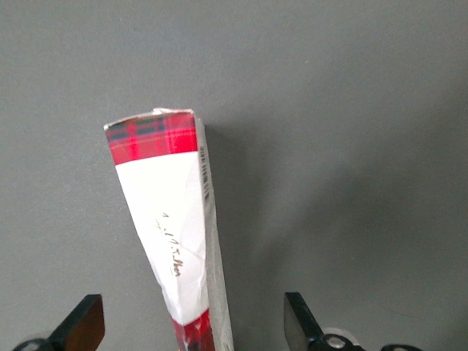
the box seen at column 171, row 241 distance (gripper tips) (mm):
47
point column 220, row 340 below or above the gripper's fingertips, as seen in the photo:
below
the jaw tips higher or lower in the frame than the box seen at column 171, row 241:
lower
